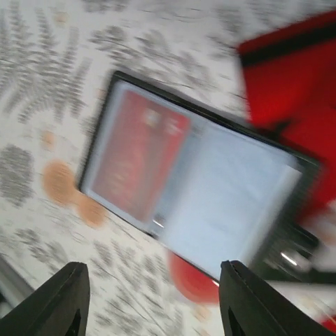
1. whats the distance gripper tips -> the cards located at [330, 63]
15.4 cm
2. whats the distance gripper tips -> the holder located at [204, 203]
11.4 cm
